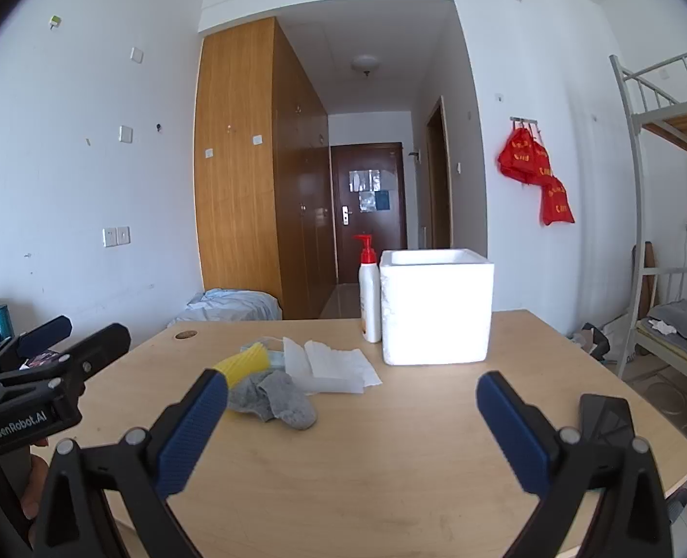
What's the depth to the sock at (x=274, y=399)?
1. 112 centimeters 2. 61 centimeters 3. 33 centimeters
3
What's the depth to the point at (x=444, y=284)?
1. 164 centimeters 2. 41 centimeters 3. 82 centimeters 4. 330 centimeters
2
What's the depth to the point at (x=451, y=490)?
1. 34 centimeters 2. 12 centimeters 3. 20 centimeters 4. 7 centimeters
3
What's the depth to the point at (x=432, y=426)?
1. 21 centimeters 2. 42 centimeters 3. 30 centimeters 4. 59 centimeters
3
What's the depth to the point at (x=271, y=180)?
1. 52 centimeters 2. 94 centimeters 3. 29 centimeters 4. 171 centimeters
4
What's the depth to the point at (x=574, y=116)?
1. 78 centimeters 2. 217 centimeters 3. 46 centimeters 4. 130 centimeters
4
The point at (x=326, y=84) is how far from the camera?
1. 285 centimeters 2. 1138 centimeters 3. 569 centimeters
1
